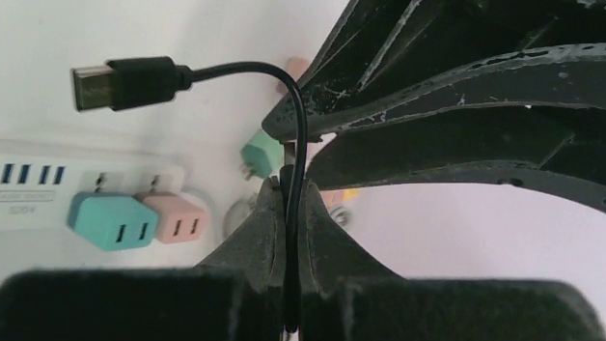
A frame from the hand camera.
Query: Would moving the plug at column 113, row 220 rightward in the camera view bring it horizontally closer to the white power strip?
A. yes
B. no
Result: B
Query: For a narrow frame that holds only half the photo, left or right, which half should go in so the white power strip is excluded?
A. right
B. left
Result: A
